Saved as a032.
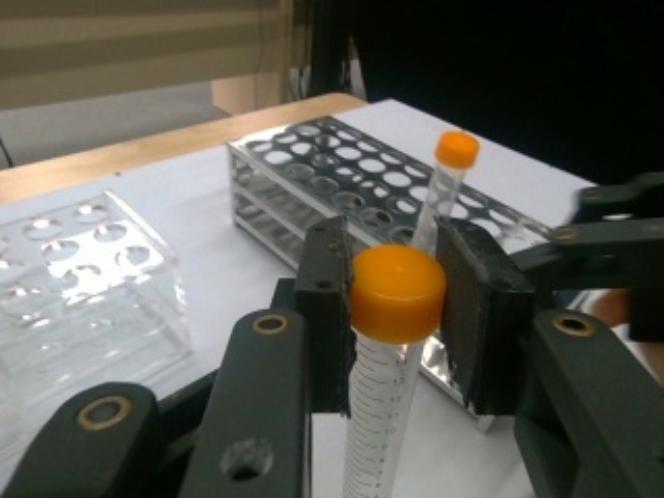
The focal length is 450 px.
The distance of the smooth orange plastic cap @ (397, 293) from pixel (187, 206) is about 32.9 centimeters.
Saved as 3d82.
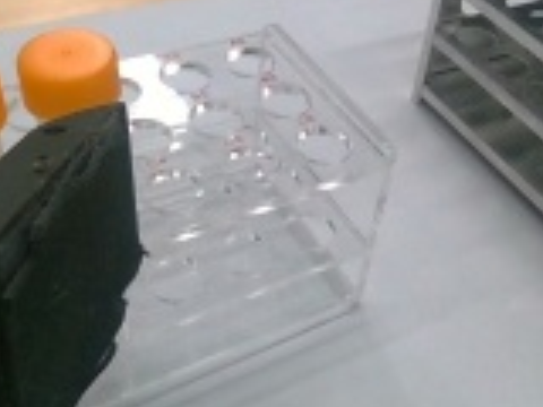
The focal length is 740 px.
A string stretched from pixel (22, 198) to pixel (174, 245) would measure 12.4 centimeters.
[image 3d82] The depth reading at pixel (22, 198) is 7.7 centimeters.
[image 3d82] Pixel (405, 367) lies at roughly 25.3 centimeters from the camera.
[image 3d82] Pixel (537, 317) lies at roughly 27.0 centimeters from the camera.
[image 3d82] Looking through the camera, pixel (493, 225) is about 30.3 centimeters away.
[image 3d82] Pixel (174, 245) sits 20.0 centimeters from the camera.
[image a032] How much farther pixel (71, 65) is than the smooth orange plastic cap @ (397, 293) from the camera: 127.0 centimeters.
